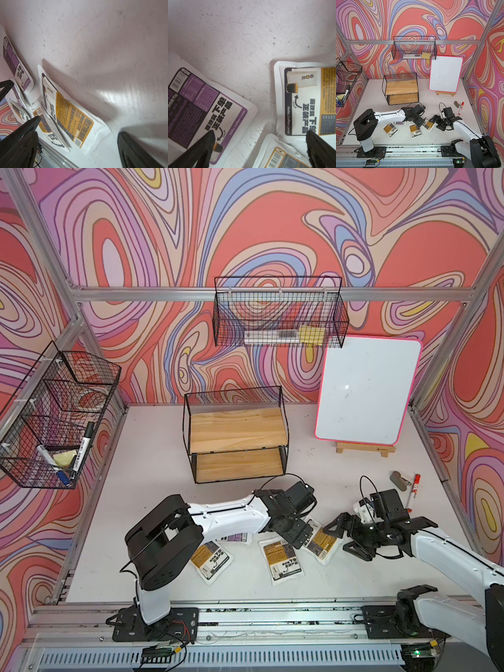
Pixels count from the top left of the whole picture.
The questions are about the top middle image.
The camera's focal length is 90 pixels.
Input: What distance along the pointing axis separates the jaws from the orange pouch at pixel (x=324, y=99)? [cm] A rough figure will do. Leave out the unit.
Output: 3
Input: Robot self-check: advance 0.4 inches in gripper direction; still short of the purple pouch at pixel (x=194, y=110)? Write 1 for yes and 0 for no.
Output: 1
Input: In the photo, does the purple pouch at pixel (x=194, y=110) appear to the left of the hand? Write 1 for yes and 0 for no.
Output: 1
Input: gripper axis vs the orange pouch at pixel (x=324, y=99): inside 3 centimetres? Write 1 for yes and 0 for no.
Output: 0
